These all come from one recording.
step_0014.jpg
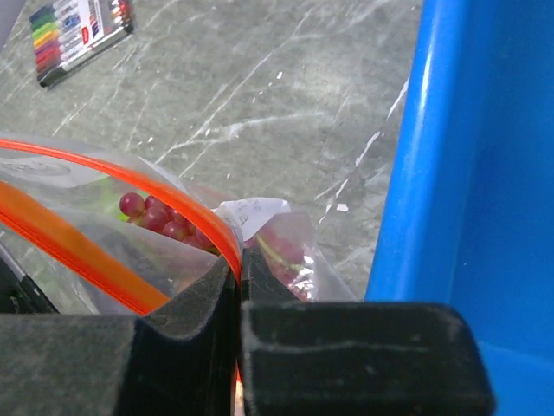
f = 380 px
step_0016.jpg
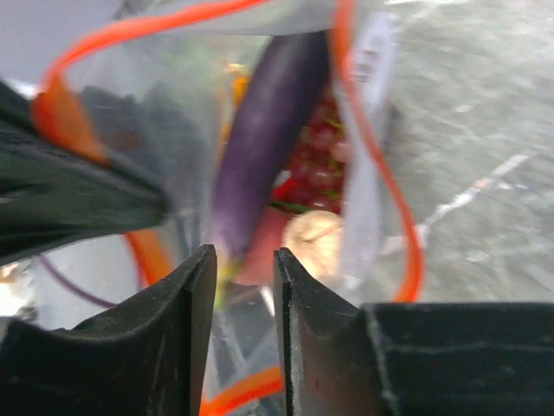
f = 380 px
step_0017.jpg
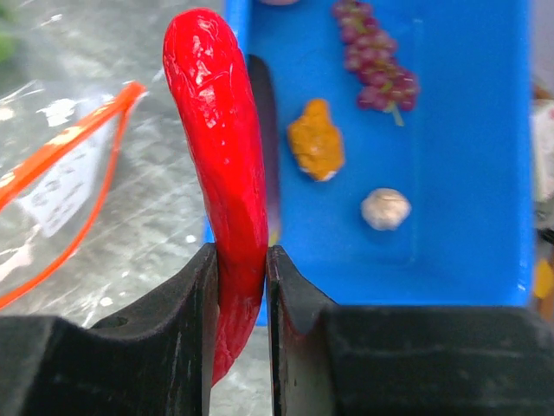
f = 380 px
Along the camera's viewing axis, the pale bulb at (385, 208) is 15.7 inches out.
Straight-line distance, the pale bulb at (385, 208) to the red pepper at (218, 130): 12.4 inches.
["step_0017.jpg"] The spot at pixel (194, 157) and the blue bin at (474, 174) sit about 14.3 inches from each other.
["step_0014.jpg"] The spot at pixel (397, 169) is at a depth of 6.4 inches.
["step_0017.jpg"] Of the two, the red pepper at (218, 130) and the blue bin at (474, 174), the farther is the blue bin.
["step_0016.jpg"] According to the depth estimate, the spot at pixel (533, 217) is 9.1 inches from the camera.
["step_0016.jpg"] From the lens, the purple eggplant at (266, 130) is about 8.5 inches away.
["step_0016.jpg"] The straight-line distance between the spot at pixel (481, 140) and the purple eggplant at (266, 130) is 5.7 inches.
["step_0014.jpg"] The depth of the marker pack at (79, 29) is 16.3 inches.
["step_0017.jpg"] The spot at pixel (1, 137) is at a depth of 12.2 inches.
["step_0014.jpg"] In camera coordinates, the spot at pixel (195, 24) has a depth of 14.5 inches.
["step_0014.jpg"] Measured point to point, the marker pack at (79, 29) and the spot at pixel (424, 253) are 17.4 inches apart.
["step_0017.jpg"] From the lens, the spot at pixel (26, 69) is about 12.6 inches away.
